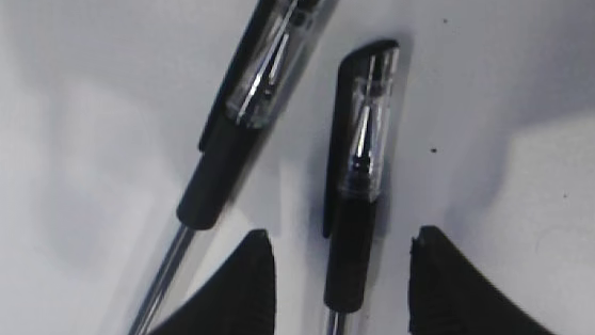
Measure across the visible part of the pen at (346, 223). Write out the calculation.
True size ≈ 1.2 cm
Opposite edges: (323, 220), (373, 227)
Apparent size = √((373 − 323)² + (227 − 220)²) = 50 px
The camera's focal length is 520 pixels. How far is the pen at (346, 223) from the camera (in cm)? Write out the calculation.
Depth = focal length × true size ÷ apparent size = 520 × 1.2 ÷ 50 = 12.5 cm
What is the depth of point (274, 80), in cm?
11.8
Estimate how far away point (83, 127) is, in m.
0.136
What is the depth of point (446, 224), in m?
0.132
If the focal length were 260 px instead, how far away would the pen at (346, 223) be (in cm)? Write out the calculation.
Depth = focal length × true size ÷ apparent size = 260 × 1.2 ÷ 50 = 6.2 cm
